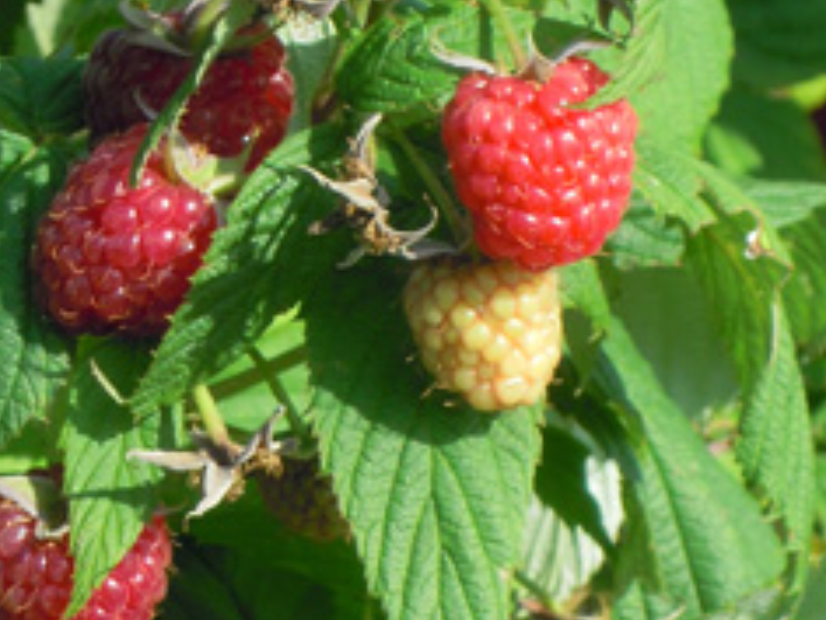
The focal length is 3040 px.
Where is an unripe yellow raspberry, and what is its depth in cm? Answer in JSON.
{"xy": [488, 331], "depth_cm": 31.1}
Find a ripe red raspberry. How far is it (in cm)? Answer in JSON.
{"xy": [120, 243], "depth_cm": 31.4}
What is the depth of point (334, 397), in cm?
32.1
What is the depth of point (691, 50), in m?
0.41
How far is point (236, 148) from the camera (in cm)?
32.7
